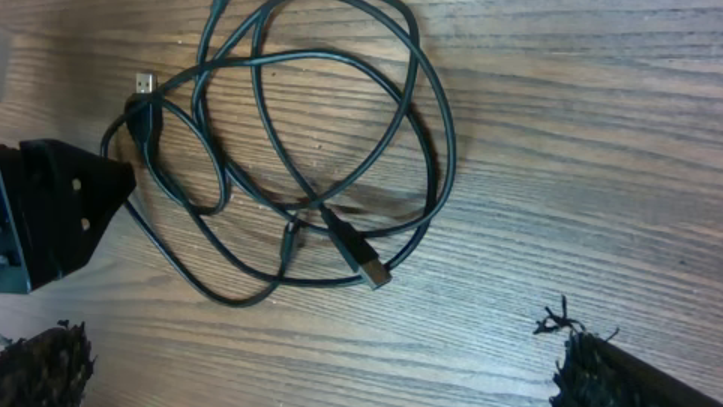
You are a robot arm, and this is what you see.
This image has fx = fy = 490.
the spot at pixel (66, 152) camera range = 23.0 cm
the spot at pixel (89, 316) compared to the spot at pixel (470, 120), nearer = the spot at pixel (470, 120)
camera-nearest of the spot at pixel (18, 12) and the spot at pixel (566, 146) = the spot at pixel (566, 146)
